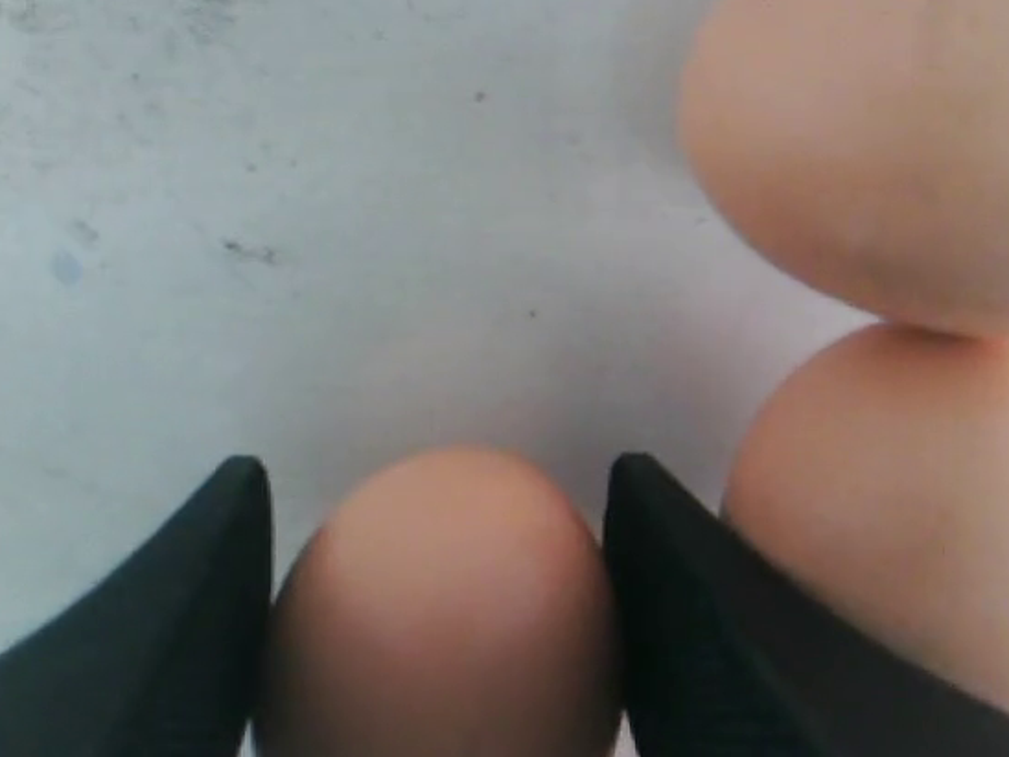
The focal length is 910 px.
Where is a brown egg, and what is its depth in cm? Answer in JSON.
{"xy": [444, 614], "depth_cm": 9.3}
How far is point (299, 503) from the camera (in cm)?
13.1
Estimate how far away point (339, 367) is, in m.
0.12
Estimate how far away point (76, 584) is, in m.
0.14
